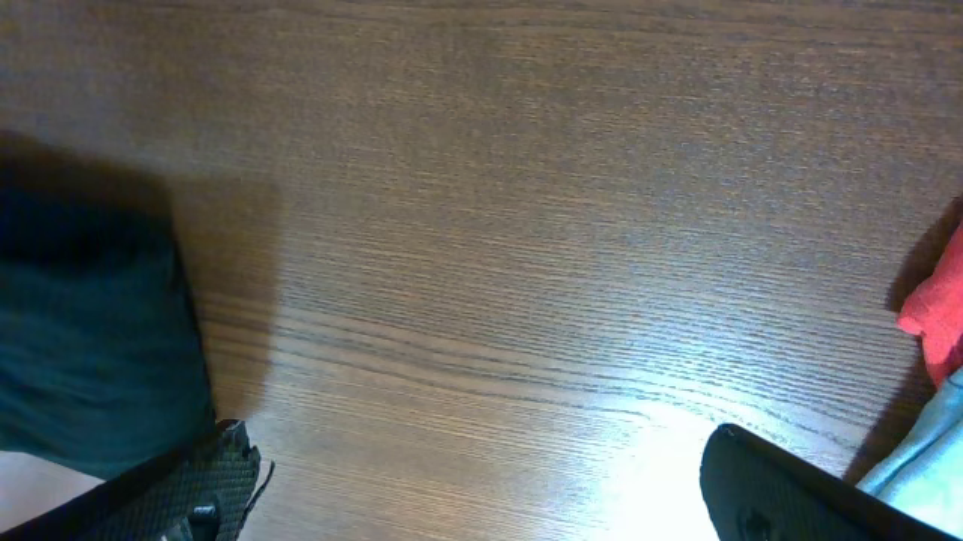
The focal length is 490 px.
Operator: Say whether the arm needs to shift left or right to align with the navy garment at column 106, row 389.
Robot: Left
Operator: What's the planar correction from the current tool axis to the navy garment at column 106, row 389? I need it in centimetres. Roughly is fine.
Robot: Left by 17cm, down by 8cm
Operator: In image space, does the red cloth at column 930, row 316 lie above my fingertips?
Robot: Yes
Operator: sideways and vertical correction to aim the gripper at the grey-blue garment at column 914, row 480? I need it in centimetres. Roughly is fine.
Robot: Right by 19cm, down by 10cm
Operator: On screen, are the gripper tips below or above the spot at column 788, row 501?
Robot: Above
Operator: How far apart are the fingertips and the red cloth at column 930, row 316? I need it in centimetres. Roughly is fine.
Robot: 21cm
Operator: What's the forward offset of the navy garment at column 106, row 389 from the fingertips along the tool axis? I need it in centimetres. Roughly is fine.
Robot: 11cm
